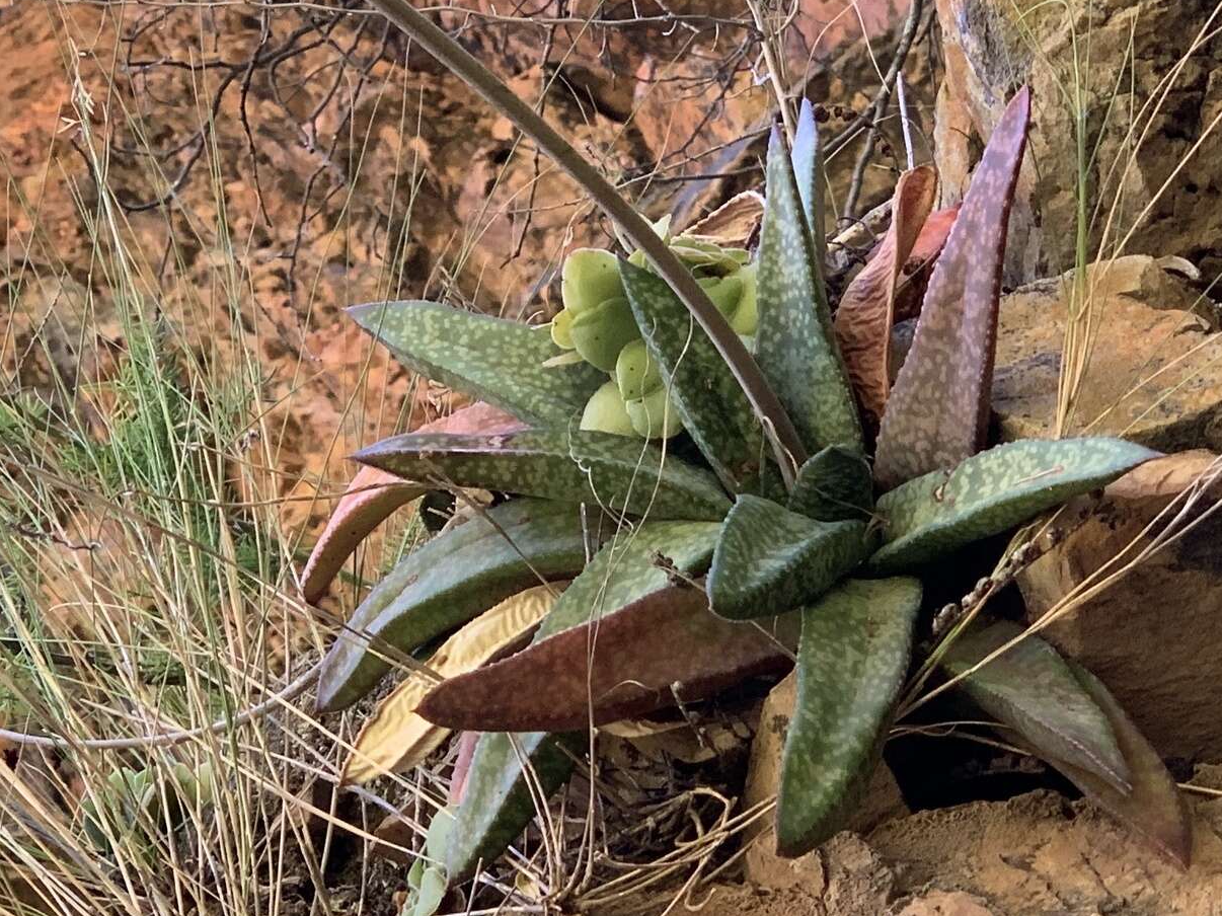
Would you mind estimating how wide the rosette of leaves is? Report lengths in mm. 329 mm.
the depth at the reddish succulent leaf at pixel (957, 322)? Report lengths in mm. 811 mm.
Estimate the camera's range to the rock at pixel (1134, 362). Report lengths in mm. 864 mm.
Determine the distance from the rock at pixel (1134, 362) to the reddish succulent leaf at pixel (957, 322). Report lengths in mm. 97 mm.
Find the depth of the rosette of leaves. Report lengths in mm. 772 mm.
